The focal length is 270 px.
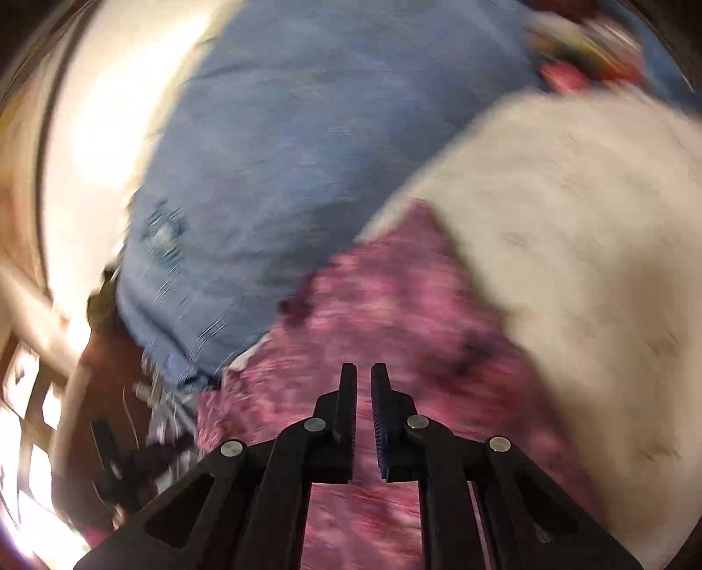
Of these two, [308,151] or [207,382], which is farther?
[207,382]

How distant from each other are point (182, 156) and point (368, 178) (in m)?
0.325

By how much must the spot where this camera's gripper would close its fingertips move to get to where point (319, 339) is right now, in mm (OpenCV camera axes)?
(-39, 8, 153)

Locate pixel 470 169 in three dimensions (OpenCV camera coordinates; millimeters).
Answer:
(114, -126, 227)

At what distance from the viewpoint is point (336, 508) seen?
14.7cm

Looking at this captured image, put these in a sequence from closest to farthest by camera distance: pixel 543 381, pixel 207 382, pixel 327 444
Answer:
1. pixel 327 444
2. pixel 543 381
3. pixel 207 382

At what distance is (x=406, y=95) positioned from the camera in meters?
0.243

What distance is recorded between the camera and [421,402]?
5.60 inches

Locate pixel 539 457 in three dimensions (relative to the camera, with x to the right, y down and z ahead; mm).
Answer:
(83, 72, 85)

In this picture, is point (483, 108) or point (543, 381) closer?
point (543, 381)

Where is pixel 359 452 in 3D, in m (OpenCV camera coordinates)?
(0.003, 0.103, 0.159)

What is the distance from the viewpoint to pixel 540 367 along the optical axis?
0.107 meters

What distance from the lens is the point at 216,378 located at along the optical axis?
628mm

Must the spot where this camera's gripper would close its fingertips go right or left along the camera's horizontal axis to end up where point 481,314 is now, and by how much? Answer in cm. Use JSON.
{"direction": "right", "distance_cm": 6.9}

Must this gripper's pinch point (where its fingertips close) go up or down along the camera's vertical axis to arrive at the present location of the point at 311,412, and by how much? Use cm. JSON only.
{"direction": "down", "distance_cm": 6.8}

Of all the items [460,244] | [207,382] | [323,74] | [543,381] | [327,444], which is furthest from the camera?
[207,382]

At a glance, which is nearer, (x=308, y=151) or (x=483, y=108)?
(x=483, y=108)

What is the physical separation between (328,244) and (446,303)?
9.61 inches

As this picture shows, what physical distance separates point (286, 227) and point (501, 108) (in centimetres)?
33.2

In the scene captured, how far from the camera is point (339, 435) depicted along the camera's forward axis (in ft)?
0.255

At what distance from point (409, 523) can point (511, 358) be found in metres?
0.104

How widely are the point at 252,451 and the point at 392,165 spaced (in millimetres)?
318

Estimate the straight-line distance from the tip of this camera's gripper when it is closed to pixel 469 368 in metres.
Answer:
0.058

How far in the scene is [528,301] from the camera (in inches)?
5.05

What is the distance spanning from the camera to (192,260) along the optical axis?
0.444 m

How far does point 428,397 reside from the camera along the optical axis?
14.0 cm

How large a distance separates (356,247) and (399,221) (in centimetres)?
6.7
